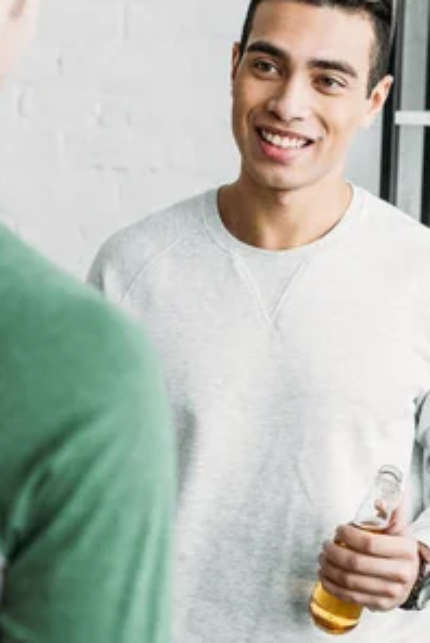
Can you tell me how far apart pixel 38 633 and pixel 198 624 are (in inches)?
43.9

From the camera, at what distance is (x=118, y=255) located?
2036mm

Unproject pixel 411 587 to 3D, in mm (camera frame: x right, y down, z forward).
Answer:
(222, 300, 1794)

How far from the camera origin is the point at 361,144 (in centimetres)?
282

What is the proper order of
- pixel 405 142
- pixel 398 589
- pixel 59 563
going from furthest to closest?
pixel 405 142, pixel 398 589, pixel 59 563

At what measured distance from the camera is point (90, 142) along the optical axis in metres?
2.96

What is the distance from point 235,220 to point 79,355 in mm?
1239

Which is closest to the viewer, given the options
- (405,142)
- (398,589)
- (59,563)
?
(59,563)

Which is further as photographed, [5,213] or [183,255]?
[5,213]

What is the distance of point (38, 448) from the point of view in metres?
0.77

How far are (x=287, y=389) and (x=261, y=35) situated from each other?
0.45m

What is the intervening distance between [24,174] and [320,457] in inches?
51.5

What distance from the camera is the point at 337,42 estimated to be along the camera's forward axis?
6.53 feet

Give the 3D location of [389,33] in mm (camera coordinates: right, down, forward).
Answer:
(227, -373, 2086)

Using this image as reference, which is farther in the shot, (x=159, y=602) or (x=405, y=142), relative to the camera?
(x=405, y=142)

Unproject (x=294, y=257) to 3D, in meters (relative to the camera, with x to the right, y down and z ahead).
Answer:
(0.10, -0.08, 1.96)

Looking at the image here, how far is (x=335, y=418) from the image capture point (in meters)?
1.89

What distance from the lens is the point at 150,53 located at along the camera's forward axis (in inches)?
115

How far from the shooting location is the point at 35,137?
2.99 meters

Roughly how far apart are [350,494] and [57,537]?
1.13m

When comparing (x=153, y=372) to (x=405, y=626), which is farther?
(x=405, y=626)

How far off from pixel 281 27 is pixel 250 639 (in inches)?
29.5

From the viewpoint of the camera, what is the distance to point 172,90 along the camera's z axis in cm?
290
